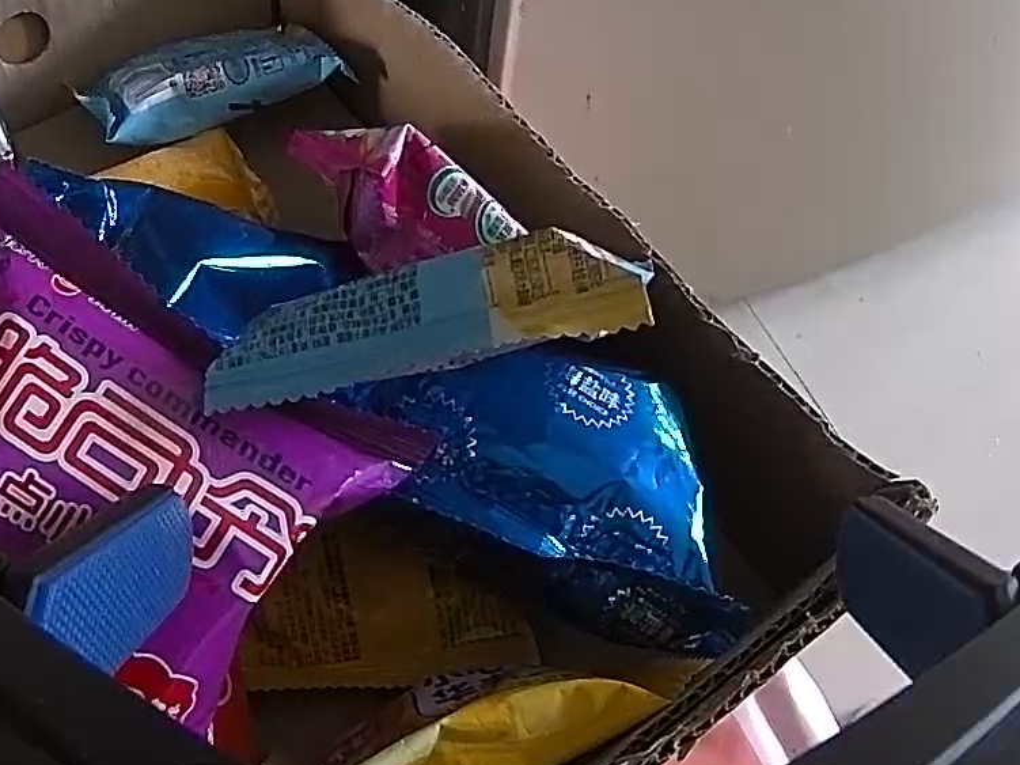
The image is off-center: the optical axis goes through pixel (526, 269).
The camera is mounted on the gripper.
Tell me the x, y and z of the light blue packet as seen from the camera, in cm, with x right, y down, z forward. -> (-8.8, -5.4, 28.2)
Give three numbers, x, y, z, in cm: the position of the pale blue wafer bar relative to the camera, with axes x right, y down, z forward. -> (-1.2, 0.9, 15.4)
